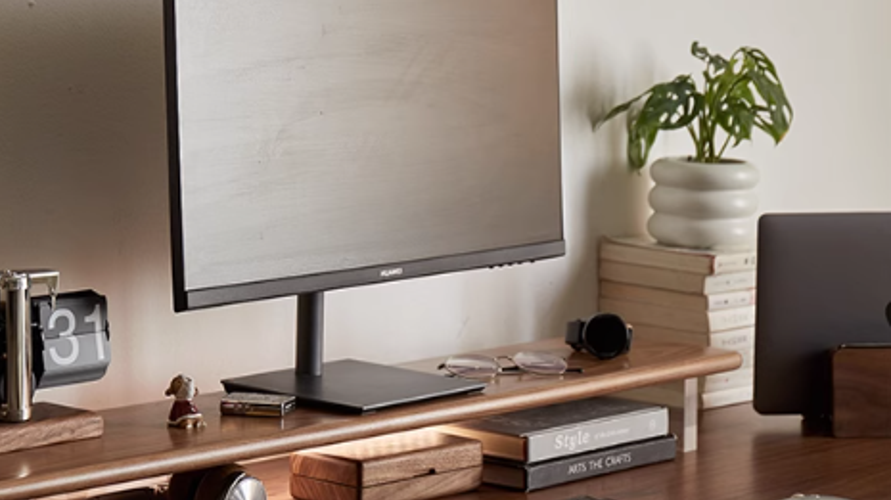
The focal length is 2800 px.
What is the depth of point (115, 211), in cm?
265.4
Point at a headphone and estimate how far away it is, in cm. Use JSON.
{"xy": [184, 499], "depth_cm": 247.4}
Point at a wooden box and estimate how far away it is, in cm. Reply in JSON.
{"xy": [386, 470], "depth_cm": 257.4}
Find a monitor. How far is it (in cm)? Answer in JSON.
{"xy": [355, 121], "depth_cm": 259.8}
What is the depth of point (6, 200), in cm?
256.6
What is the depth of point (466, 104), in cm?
270.7
